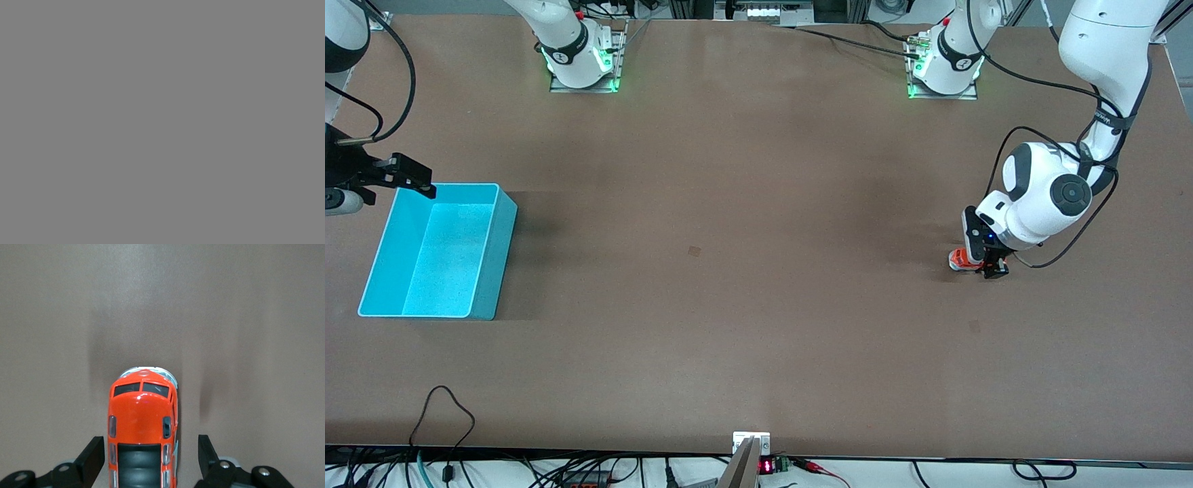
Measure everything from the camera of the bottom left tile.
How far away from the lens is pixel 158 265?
0.530ft

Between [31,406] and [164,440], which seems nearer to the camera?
[164,440]

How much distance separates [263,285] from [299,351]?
0.213 feet

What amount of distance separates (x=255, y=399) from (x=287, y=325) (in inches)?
2.73

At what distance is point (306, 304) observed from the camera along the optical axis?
0.540ft

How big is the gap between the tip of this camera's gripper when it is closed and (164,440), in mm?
44

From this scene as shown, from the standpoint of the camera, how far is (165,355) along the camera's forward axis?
16.9cm

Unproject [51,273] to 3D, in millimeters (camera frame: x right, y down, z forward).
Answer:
(-93, -79, 162)

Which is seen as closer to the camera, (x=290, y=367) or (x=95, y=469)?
(x=95, y=469)

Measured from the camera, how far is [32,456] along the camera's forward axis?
17.9cm

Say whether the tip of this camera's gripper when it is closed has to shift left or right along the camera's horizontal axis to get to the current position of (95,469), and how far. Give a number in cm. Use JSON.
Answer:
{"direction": "left", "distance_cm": 3.8}

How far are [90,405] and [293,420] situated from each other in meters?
0.18

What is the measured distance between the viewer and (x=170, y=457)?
129mm

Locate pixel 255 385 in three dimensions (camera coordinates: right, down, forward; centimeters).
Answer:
(8.0, 1.6, 17.2)

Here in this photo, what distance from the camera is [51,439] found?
0.582 ft

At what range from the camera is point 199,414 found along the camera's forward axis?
0.17 meters

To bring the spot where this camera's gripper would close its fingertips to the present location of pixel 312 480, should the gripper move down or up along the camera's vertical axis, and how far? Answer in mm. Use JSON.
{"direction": "down", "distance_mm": 41}

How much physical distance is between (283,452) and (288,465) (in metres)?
0.01

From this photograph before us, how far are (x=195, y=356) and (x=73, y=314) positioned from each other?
11.0 cm

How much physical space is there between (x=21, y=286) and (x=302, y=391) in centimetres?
25.8

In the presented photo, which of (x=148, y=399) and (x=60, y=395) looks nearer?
(x=148, y=399)

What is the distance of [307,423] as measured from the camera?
17.6 centimetres

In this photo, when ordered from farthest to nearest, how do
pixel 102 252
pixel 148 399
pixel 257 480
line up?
pixel 102 252 → pixel 148 399 → pixel 257 480

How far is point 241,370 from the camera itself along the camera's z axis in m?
0.17

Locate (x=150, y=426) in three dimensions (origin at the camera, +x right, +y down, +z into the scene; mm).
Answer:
(-8, 36, 123)

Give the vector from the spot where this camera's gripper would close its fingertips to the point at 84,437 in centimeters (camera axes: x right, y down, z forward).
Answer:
(-6.2, 0.1, 1.3)

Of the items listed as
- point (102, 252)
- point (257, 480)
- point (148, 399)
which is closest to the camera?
point (257, 480)
